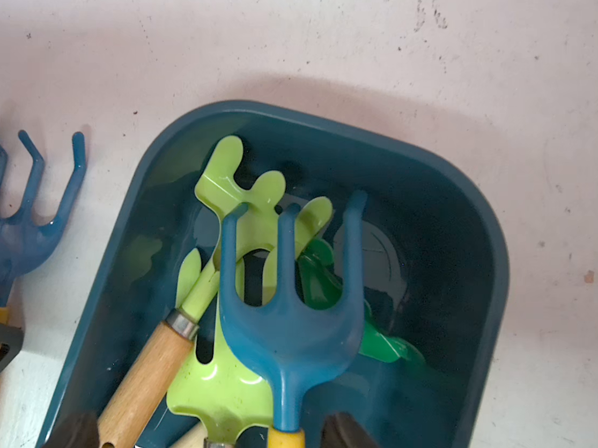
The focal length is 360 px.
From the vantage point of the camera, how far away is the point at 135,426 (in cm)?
17.4

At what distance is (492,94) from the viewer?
250mm

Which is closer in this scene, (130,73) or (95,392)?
(95,392)

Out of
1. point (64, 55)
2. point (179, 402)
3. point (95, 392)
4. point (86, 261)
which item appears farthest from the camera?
point (64, 55)

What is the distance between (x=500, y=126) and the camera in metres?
0.247

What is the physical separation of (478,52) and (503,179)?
0.075m

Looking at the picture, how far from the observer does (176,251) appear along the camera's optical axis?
220 mm

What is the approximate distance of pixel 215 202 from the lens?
207mm

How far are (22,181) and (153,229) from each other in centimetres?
12.6

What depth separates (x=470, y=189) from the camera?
0.560 ft

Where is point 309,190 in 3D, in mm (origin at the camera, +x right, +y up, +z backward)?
(4, 19, -229)

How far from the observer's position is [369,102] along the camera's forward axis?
0.246 m

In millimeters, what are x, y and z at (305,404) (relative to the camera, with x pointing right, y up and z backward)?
(2, -100, -218)

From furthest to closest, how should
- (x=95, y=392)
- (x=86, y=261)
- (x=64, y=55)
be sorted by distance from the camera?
(x=64, y=55) > (x=86, y=261) > (x=95, y=392)

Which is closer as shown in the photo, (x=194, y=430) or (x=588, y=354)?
(x=194, y=430)

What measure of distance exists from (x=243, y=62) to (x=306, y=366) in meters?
0.186

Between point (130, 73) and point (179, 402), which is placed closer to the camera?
point (179, 402)

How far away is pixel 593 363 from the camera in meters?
0.230

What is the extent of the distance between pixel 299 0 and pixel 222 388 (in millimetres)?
238

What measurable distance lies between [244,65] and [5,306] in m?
0.225

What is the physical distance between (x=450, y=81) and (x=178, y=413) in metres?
0.247

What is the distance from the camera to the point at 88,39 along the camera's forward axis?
0.797ft

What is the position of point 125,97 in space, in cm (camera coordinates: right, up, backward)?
(-12.4, 8.5, -23.8)
